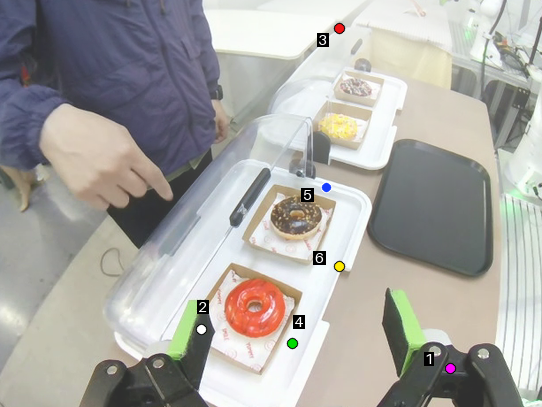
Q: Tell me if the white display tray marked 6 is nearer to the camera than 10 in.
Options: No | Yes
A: No
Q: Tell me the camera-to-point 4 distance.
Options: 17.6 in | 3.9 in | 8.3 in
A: 17.6 in
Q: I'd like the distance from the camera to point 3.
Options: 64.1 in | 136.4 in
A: 64.1 in
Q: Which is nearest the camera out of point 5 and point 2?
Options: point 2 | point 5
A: point 2
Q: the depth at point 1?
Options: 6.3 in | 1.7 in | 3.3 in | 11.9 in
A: 3.3 in
